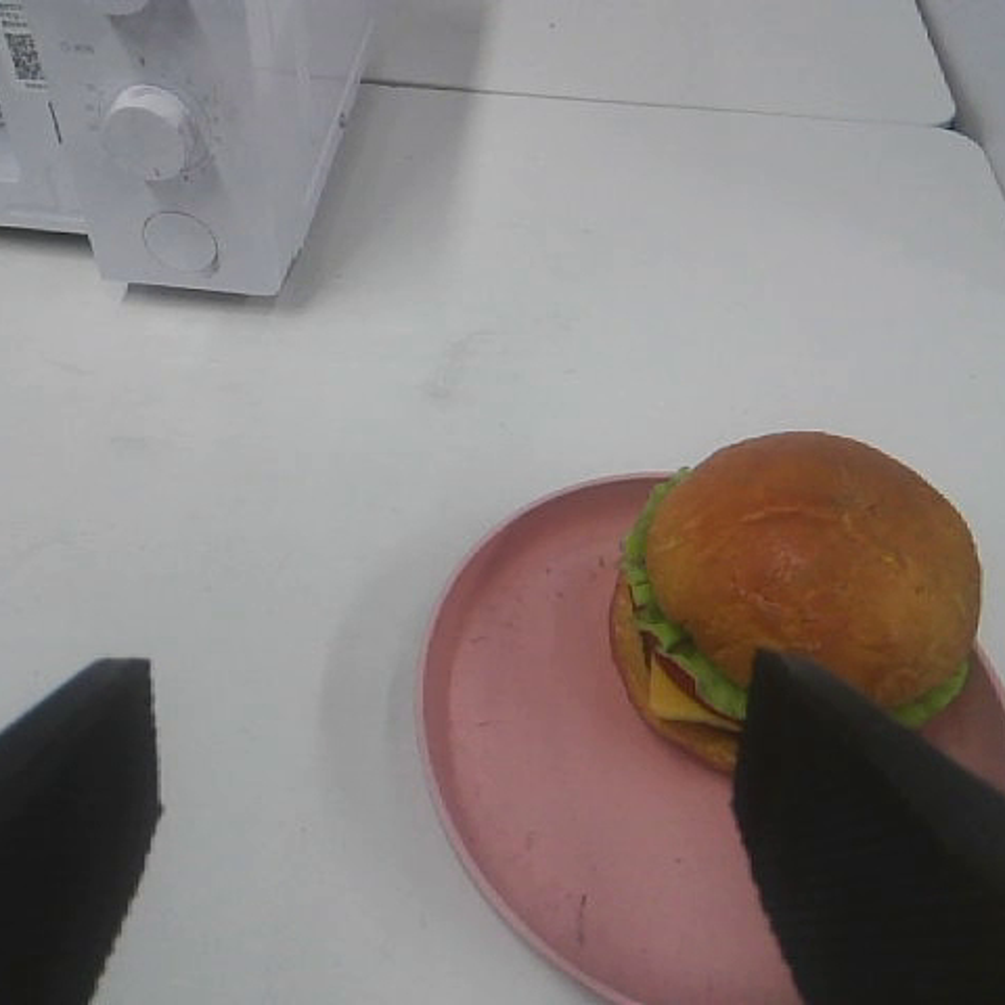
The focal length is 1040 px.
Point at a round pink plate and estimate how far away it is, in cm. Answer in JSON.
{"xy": [530, 715], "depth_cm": 38.8}
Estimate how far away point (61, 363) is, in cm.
51.7
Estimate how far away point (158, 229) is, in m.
0.505
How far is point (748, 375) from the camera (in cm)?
52.3
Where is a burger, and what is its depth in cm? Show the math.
Pixel: (802, 576)
Endpoints: (611, 635), (976, 550)
Size in pixels = √((976 − 611)² + (635 − 550)²) = 375 px
Actual size ≈ 12.3 cm
Distance = focal length × actual size / size in pixels = 1040 × 12.3 / 375 = 34.1 cm
